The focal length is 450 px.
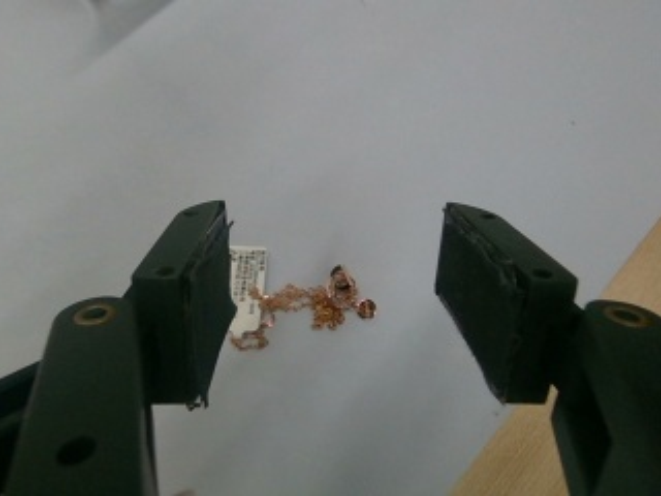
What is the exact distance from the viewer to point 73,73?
0.174 meters

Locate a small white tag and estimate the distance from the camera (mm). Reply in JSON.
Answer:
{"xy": [248, 271], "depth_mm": 161}

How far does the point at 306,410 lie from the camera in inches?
5.91

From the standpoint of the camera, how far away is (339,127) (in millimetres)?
181

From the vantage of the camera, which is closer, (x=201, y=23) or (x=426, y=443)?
(x=426, y=443)

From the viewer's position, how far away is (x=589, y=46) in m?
0.205

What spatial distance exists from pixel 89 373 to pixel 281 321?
99 mm

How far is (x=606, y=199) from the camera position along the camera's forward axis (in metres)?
0.185

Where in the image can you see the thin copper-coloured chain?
[323, 308]

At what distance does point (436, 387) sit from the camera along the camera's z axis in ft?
0.516

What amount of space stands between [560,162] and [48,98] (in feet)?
0.679

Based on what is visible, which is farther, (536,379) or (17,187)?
(17,187)

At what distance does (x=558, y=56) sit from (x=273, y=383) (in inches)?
7.23

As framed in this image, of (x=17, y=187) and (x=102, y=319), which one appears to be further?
(x=17, y=187)

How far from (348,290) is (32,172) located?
0.126 m

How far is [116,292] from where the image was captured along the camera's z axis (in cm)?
15.3

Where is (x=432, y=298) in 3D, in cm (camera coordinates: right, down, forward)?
(3.7, 1.9, 16.6)

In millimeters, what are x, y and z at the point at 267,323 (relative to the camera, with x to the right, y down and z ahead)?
(-22, 26, 156)

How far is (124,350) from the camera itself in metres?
0.065
